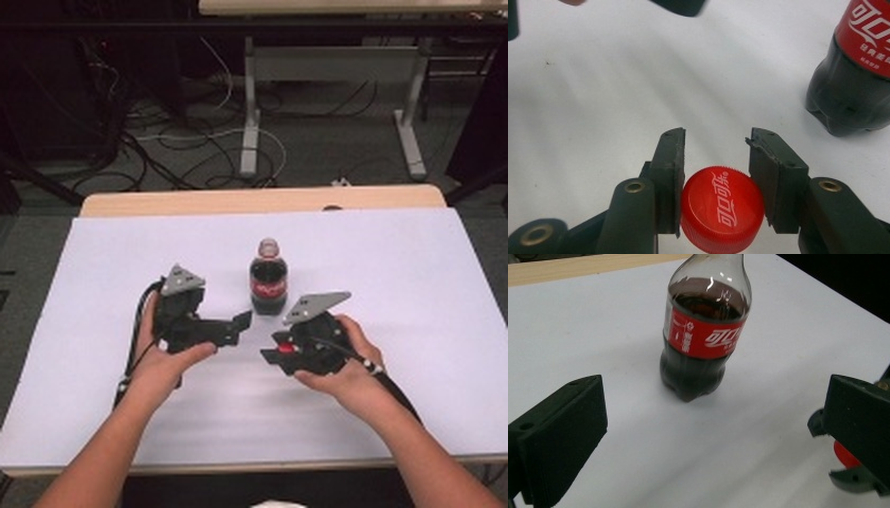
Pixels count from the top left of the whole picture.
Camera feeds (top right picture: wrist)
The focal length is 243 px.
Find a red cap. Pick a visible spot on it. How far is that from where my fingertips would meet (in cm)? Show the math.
Where the fingertips would meet: pixel (714, 147), depth ≈ 11.2 cm
Red cap: pixel (722, 209), depth ≈ 7.8 cm
Ahead = object depth - fingertip depth = 7.8 - 11.2 = -3.4 cm
Right of the fingertips ≈ 0.0 cm
Down from the fingertips ≈ 1.8 cm
Total distance = sqrt(ahead^2 + right^2 + down^2) = sqrt((-3.4)^2 + 0.0^2 + 1.8^2) = 3.8 cm
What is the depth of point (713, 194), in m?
0.08
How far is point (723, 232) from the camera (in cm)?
7.3
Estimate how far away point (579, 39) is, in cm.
25.8
